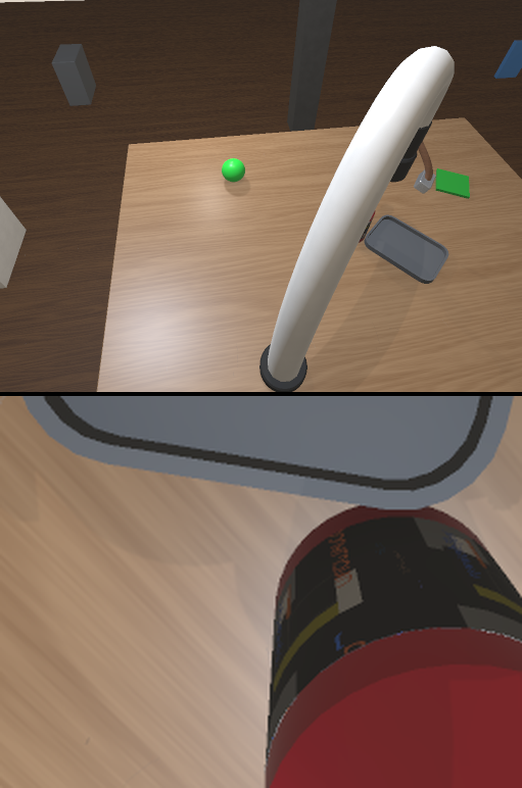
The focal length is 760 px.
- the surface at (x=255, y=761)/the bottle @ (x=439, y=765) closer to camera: The bottle @ (x=439, y=765).
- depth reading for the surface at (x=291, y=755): 13.0 centimeters.
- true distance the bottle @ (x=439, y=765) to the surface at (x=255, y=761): 13.5 centimeters.
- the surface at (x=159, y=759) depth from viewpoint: 24.6 centimeters.
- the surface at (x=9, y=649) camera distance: 23.4 centimeters.
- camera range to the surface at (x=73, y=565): 22.2 centimeters.
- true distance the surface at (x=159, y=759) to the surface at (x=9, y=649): 5.8 centimeters.
